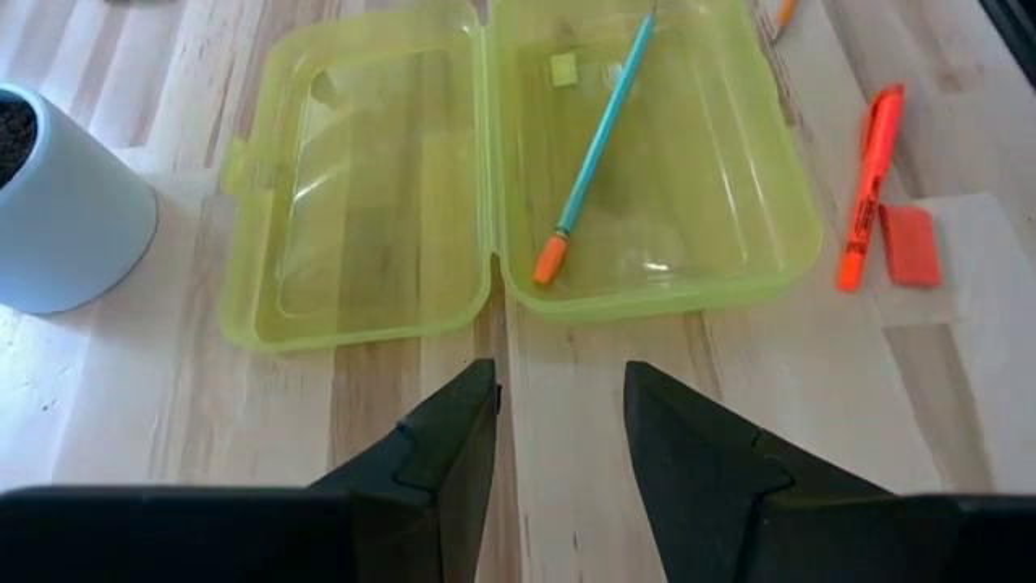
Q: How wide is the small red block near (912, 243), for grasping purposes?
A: 2.4 cm
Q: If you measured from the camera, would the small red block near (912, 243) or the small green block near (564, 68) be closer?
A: The small red block
